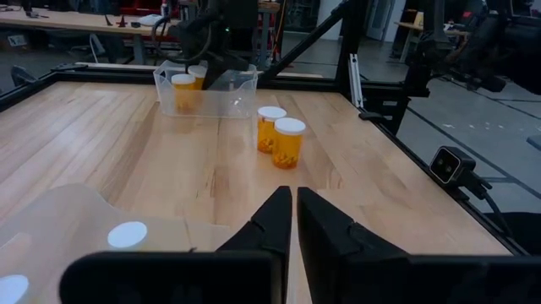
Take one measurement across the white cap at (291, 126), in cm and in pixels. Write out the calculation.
Physical span ~ 4.4 cm
Edge pixels: (275, 126), (305, 126)
Span in the image = 305 - 275 = 30 px
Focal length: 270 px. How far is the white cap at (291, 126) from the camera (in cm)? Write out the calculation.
Depth = focal length * physical span / span in the image = 270 * 4.4 / 30 = 39.6 cm
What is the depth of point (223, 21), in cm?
47.2
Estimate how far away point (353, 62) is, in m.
0.706
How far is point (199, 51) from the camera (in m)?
0.506
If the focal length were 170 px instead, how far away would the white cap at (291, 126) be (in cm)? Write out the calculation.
Depth = focal length * physical span / span in the image = 170 * 4.4 / 30 = 24.9 cm
